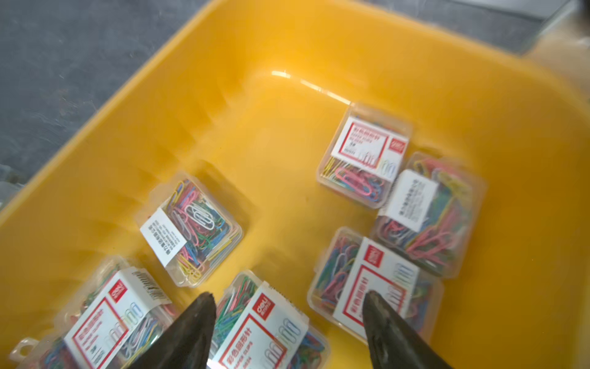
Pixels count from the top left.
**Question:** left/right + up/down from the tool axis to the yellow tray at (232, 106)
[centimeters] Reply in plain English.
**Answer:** Depth aside, aligning with the yellow tray needs a move of 5.6 cm left and 6.1 cm up.

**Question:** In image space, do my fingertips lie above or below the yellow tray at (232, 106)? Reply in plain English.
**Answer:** In the shot, the fingertips are below the yellow tray at (232, 106).

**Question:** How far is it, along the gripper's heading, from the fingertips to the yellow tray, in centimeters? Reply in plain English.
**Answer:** The forward offset of the yellow tray from the gripper's fingertips along the tool axis is 14.6 cm.

